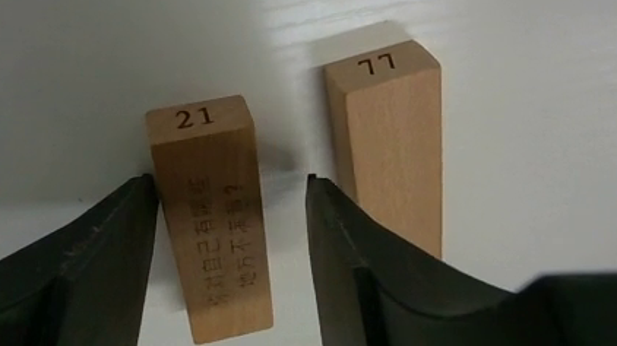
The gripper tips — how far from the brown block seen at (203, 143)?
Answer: 2.3 centimetres
